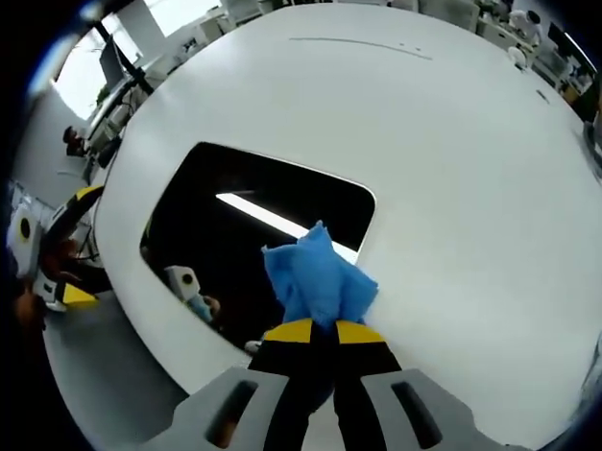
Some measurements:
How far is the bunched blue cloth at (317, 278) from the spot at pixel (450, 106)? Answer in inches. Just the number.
10
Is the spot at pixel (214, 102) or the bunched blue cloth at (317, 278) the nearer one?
bunched blue cloth at (317, 278)
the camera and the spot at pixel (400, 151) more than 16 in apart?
no
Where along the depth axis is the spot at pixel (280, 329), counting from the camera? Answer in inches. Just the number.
4
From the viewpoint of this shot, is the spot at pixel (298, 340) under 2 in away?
no
